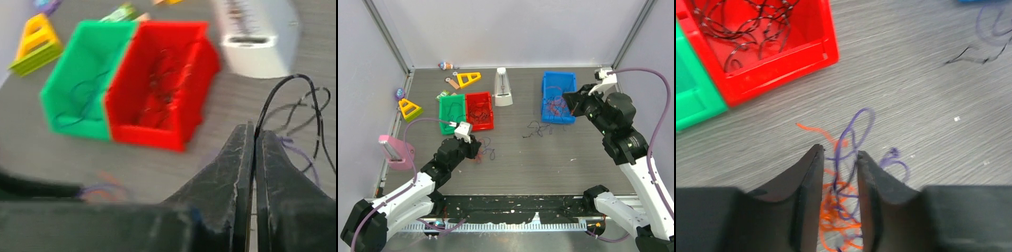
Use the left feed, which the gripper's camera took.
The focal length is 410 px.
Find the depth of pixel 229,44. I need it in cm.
It's 55.6 centimeters away.

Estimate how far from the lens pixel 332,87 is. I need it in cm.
I'd estimate 52.0 centimeters.

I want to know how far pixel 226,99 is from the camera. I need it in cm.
It's about 59.7 centimeters away.

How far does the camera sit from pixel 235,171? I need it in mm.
About 99 millimeters.

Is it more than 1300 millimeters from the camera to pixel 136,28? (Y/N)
N

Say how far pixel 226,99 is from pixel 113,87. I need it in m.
They're about 0.160 meters apart.

